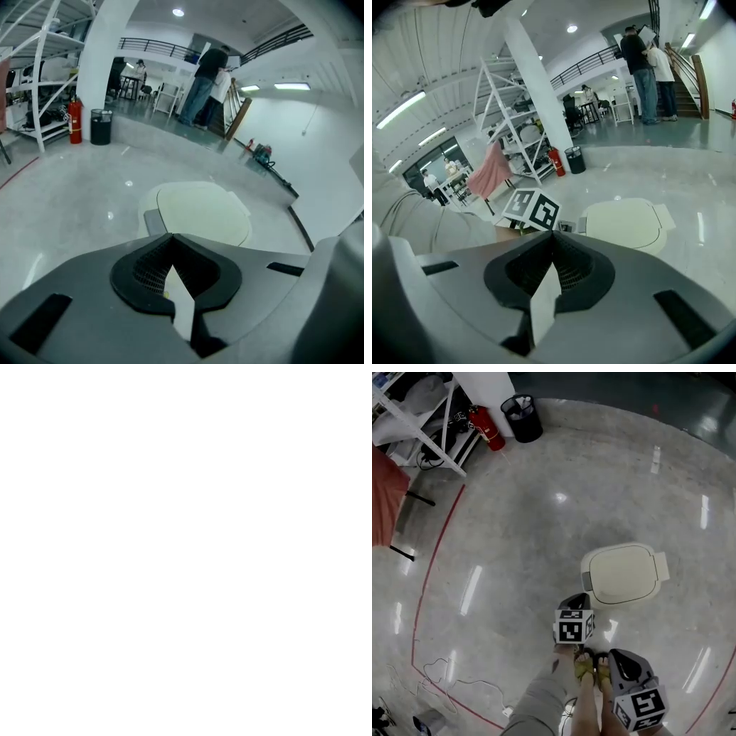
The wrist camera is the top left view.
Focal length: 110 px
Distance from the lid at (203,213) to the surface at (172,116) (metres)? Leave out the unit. 2.49
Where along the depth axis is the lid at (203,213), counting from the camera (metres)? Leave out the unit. 0.23
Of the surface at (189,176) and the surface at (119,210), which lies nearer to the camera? surface at (119,210)
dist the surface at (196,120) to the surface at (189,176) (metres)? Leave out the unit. 1.84
